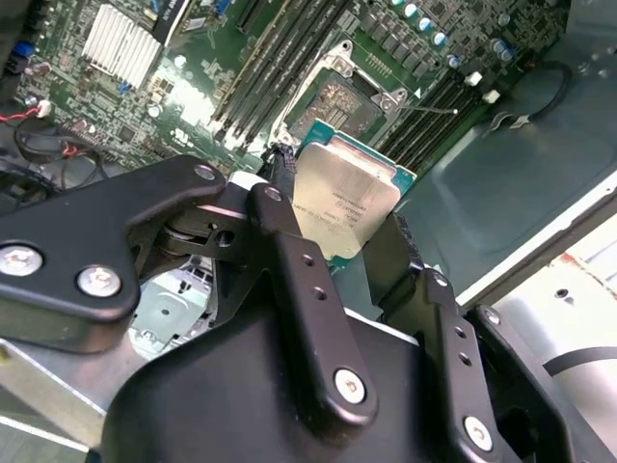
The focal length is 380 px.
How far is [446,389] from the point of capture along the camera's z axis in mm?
76

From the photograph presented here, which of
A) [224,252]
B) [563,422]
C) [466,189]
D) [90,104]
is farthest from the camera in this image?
[90,104]

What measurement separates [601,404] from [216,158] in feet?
1.267

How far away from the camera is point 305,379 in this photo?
0.208 feet

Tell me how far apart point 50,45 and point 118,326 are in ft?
1.015

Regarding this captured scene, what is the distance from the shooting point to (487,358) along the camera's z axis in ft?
0.354

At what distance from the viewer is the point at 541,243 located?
0.614ft

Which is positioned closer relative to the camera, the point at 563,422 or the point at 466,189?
the point at 563,422

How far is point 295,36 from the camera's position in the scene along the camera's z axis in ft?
0.900

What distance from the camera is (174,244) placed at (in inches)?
4.03

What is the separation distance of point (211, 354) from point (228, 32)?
0.270 meters

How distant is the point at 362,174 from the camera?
5.71 inches

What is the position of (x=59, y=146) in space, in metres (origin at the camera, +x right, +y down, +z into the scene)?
(-0.207, -0.069, 0.316)

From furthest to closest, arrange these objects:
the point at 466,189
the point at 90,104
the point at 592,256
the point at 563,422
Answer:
the point at 592,256 > the point at 90,104 > the point at 466,189 > the point at 563,422

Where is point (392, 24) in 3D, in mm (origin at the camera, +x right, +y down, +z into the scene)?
(61, -145, 270)

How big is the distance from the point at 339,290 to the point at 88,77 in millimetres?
268

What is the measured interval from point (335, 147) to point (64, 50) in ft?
0.848

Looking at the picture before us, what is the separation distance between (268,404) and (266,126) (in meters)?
0.273

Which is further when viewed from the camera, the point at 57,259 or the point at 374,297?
the point at 374,297

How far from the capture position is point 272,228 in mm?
97

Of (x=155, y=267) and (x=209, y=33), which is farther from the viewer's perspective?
(x=209, y=33)

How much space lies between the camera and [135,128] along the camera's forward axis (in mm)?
313

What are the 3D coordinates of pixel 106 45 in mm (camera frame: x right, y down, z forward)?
(-145, -132, 273)
